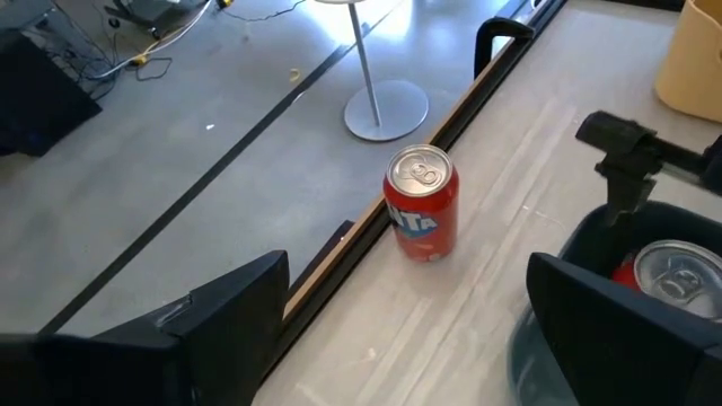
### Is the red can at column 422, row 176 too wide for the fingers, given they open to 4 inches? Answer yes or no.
No

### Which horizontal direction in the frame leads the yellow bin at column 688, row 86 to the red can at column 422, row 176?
left

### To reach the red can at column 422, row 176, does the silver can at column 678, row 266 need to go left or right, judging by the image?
left

